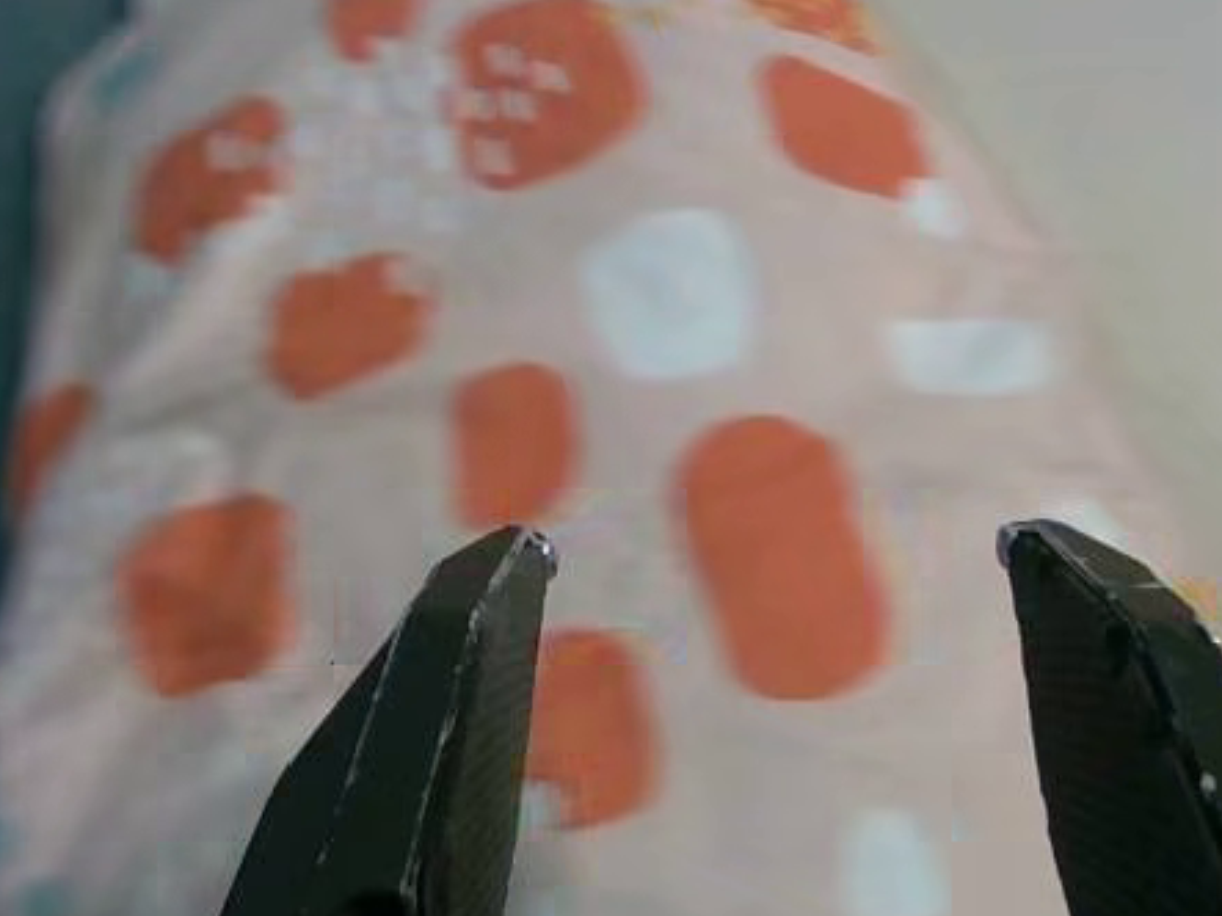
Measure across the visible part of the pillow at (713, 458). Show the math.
Physical size ≈ 34.5 cm
Endpoints: (15, 458), (1137, 458)
Size in pixels = 1137 - 15 = 1122 px
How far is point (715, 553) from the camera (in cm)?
26.7
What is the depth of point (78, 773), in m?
0.284
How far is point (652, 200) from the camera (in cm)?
32.2
